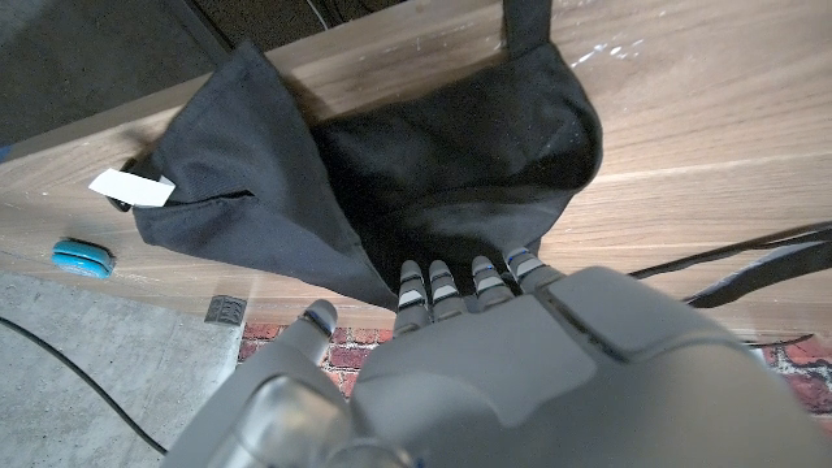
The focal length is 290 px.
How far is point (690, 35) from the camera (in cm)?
11.4
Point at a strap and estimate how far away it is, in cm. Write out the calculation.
Location: (524, 33)
Endpoints: (506, 29), (549, 29)
Apparent size = 549 - 506 = 43 px
Actual size ≈ 1.7 cm
Distance = focal length × actual size / apparent size = 290 × 1.7 / 43 = 11.5 cm
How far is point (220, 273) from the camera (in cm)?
48.3
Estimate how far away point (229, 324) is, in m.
0.65
